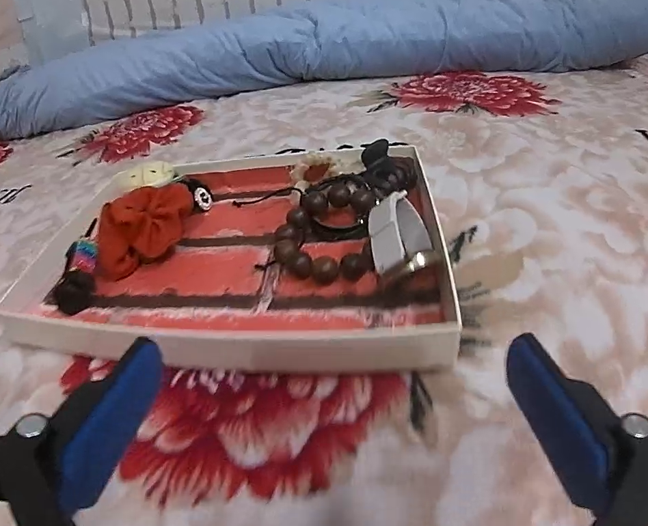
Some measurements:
1. I'd like the distance from the camera to the spot at pixel x=616, y=302. In inches, please.
8.9
2. What's the distance to the spot at pixel x=101, y=253 from the camera position, in inches?
12.1
3. Estimate the camera's range to the spot at pixel x=461, y=67. In inches, please.
27.0
4. Which one is closer up, the spot at pixel x=462, y=150 or the spot at pixel x=636, y=300?
spot at pixel x=636, y=300
